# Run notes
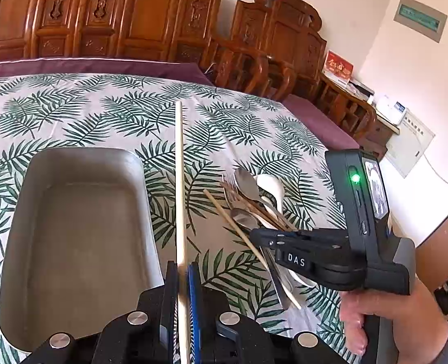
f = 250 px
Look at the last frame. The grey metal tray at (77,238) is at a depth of 21.5 centimetres.
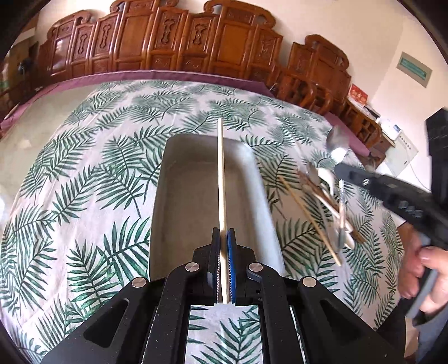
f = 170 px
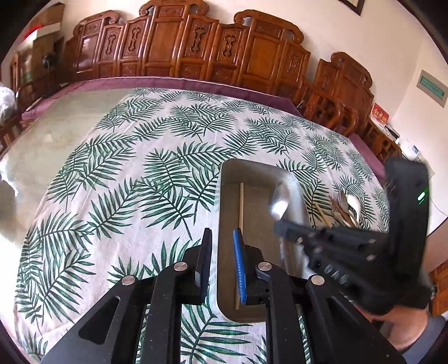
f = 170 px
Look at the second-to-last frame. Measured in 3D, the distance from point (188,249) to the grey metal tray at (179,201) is 6.7 centimetres.
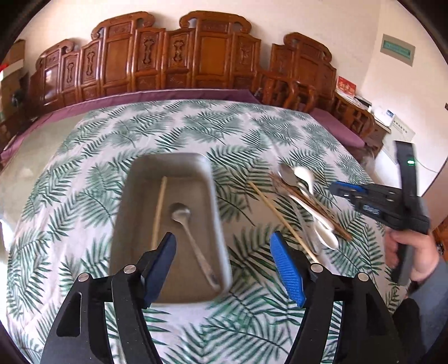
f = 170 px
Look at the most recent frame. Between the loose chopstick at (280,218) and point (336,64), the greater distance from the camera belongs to point (336,64).
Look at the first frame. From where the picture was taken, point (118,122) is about 40.2 centimetres away.
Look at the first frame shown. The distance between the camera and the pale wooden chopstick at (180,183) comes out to 16.5 centimetres.
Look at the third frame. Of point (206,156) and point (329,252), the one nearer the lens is point (329,252).
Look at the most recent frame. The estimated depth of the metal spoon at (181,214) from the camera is 24.6 centimetres.
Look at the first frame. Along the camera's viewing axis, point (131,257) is 22.7 centimetres out.
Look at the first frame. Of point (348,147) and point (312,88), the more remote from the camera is point (312,88).
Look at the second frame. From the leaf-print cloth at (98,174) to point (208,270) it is 24.6 centimetres.
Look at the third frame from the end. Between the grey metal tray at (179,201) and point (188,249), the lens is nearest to point (188,249).
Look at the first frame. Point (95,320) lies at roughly 16.6 centimetres from the camera.
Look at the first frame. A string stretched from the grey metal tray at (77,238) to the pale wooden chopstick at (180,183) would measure 13.8 centimetres.
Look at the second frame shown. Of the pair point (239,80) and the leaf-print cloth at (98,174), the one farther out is point (239,80).
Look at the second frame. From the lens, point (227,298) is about 10.5 centimetres away.
